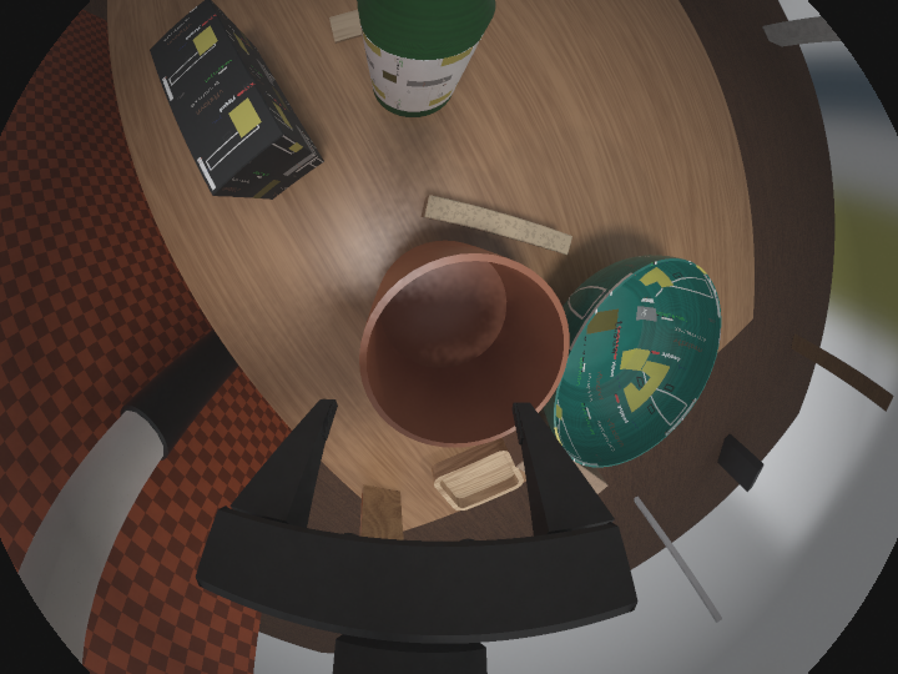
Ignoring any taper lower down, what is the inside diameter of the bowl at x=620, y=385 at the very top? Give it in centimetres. 19.5
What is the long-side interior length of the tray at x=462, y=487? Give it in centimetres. 8.1
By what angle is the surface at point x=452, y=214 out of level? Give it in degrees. 1
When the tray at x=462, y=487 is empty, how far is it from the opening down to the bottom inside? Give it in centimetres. 1.6
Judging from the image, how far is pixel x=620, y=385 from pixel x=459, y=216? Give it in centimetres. 25.9
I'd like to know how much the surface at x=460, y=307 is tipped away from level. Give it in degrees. 0
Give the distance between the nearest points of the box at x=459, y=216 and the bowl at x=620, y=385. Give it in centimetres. 2.5
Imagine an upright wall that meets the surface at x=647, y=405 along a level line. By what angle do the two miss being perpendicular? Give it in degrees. 66
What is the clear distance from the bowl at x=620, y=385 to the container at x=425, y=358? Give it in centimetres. 0.8
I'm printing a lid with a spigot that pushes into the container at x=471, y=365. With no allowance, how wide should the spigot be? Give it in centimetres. 11.3
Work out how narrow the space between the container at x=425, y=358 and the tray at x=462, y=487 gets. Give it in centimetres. 10.3
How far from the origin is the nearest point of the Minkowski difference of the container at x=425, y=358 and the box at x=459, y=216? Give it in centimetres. 1.2
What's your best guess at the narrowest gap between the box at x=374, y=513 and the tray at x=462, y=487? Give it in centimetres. 4.9
